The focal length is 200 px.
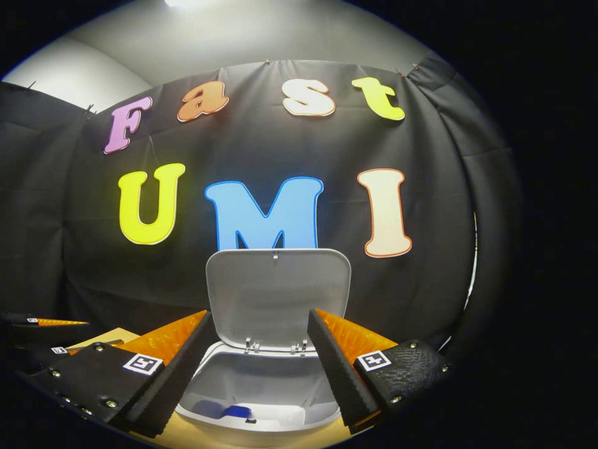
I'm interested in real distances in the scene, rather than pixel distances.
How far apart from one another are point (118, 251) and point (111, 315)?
37.7cm

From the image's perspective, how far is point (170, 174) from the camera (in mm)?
516

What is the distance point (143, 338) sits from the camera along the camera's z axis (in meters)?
0.069

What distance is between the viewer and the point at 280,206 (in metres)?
0.550

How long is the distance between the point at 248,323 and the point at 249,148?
0.531 m

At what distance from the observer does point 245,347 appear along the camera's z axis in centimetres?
25.4

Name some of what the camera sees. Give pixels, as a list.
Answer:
- bin (252, 425)
- table (107, 338)

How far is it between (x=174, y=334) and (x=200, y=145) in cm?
63.1

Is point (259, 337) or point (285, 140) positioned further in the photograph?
point (285, 140)

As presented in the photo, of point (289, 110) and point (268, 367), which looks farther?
point (289, 110)

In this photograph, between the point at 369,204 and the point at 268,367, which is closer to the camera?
the point at 268,367

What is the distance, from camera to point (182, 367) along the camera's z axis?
2.44 inches

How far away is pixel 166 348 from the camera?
2.70 inches

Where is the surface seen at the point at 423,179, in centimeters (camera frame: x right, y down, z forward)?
(44.0, -17.5, 57.8)

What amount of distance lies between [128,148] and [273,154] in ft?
1.845

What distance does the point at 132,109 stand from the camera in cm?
47.1

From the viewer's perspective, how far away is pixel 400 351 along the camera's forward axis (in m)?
0.071

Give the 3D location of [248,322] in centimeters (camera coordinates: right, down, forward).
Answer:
(-7.0, 16.7, 25.8)
